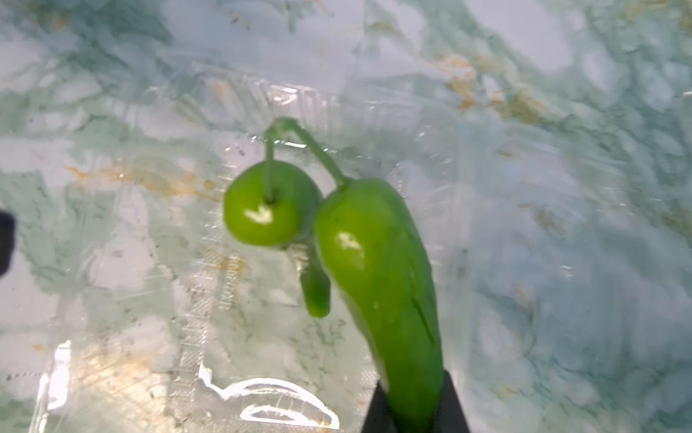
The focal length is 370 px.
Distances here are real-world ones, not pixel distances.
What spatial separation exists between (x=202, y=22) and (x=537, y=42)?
192 mm

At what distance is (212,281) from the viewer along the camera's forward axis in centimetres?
19.4

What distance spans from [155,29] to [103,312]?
0.132 m

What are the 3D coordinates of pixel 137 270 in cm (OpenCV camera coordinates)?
(-9.7, 2.3, 19.4)

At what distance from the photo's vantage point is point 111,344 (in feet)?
0.627

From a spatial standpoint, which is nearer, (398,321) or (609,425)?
(398,321)

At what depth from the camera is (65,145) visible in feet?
0.645

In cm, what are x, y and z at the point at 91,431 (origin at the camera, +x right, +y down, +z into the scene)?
(-10.9, 8.7, 18.9)

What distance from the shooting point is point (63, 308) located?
0.192 m

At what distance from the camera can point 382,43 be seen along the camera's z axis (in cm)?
20.3

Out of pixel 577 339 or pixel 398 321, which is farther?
pixel 577 339

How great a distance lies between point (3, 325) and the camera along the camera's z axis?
0.628 ft

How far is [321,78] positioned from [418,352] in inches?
6.33

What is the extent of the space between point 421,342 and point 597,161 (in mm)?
192

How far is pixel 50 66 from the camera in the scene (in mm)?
199

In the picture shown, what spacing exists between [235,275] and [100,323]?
0.061 m

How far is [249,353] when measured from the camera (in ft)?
0.628

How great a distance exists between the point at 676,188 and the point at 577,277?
0.087m

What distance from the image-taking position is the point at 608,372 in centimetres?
19.3

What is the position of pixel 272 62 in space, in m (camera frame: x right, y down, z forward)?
(-0.038, -0.078, 0.201)
